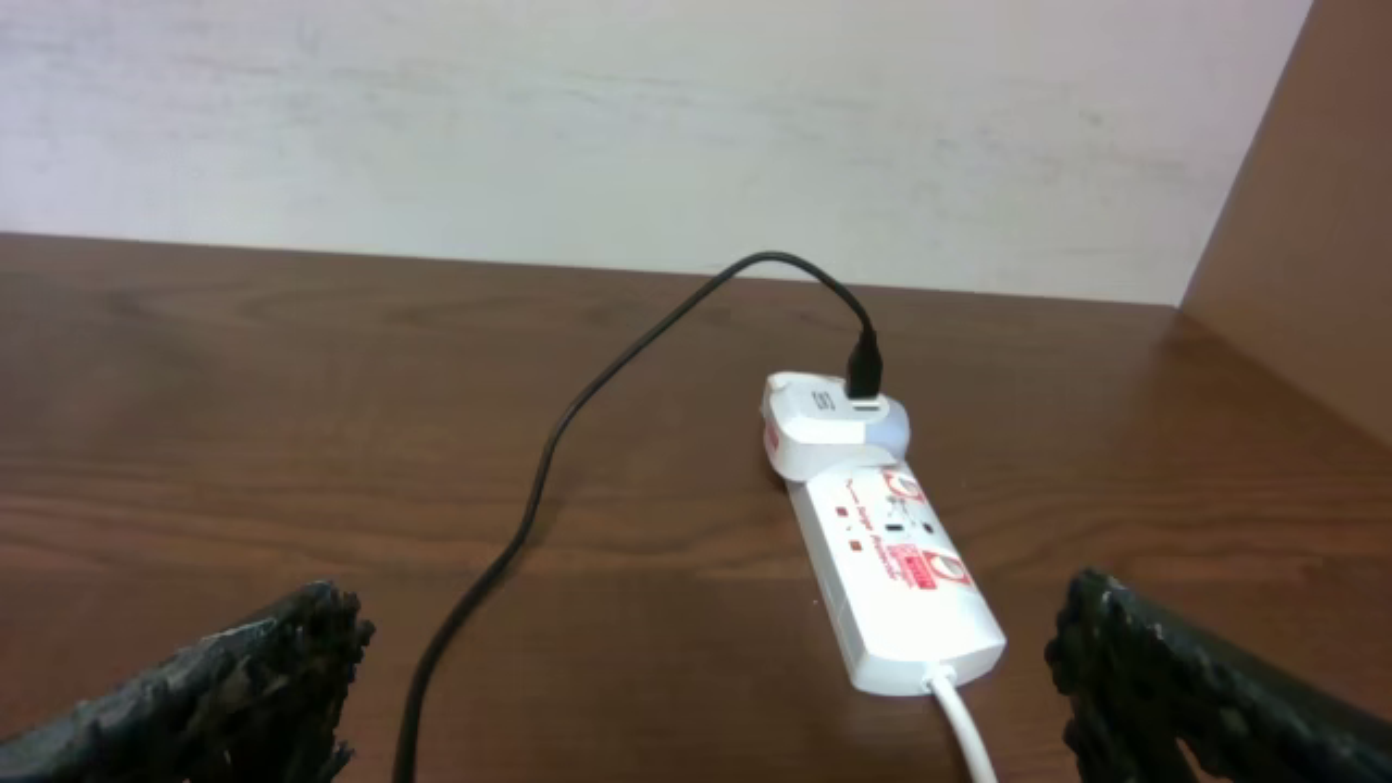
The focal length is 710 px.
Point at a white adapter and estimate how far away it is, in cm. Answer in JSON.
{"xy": [916, 627], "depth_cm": 27.7}
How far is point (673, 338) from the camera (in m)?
0.52
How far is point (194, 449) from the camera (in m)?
0.36
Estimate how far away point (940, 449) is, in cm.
42.9
